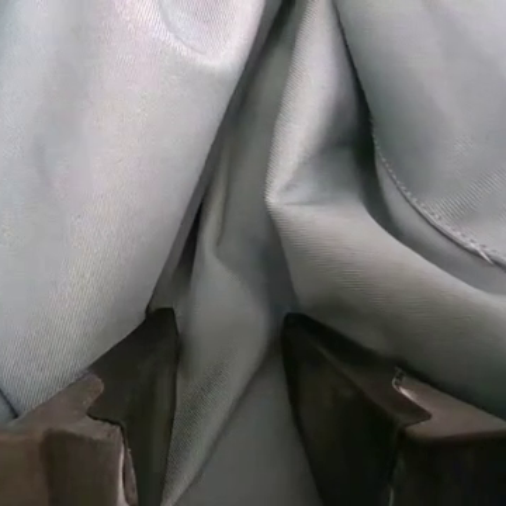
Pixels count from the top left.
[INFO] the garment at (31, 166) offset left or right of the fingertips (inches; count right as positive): -1.8
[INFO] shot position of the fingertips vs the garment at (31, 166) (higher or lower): lower
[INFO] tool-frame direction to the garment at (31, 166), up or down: up
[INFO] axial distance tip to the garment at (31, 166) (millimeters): 9
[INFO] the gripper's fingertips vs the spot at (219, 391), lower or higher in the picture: higher
